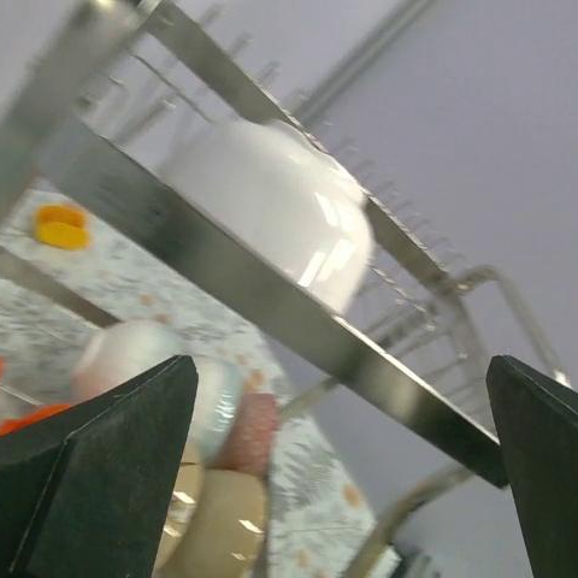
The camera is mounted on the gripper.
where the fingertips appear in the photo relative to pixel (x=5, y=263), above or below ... below
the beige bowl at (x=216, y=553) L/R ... left
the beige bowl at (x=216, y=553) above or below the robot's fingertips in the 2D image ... below
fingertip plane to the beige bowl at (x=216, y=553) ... 0.027 meters
